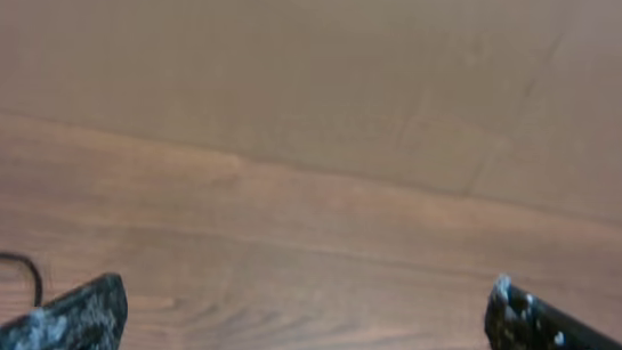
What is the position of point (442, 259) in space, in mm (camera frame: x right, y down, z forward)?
(172, 111, 487)

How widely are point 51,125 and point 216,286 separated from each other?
1.183ft

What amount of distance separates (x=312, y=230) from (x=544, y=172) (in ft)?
1.302

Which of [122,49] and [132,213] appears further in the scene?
[122,49]

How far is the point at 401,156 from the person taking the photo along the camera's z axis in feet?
1.858

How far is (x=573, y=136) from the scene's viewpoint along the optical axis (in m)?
0.551

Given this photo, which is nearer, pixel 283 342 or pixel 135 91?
pixel 283 342

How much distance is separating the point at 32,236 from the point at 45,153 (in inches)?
5.78

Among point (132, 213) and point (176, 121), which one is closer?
point (132, 213)

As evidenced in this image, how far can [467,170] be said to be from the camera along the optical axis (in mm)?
585

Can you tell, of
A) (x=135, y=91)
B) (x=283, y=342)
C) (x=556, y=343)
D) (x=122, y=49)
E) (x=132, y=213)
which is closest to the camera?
(x=556, y=343)

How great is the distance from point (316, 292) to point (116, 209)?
253 mm

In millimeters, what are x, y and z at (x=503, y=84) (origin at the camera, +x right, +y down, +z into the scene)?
(263, -123, 500)

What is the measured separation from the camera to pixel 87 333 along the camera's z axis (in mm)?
80

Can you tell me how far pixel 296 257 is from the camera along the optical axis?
439 mm

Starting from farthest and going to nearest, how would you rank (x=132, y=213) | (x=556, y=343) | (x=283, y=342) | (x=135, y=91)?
1. (x=135, y=91)
2. (x=132, y=213)
3. (x=283, y=342)
4. (x=556, y=343)

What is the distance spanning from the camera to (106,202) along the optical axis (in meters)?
0.441

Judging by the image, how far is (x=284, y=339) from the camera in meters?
0.357

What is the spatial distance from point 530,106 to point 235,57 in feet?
1.358

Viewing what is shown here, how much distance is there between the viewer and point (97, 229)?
408mm

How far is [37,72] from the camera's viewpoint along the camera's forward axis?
0.483 metres

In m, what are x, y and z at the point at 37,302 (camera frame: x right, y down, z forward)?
(-0.247, 0.115, 0.334)

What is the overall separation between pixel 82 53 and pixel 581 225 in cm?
79.9
